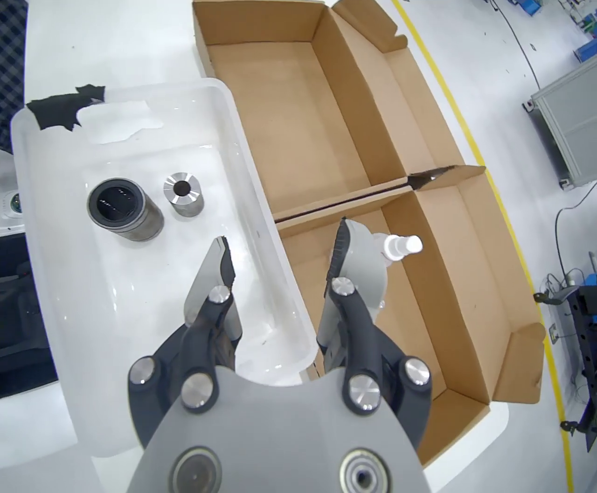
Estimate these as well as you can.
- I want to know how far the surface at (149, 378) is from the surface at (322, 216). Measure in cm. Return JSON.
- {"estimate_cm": 22.3}
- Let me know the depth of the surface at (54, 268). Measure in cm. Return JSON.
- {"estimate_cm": 18.1}
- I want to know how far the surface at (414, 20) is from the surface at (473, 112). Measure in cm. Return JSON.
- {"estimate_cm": 85.9}
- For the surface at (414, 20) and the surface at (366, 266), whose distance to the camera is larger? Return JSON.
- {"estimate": "surface at (414, 20)"}
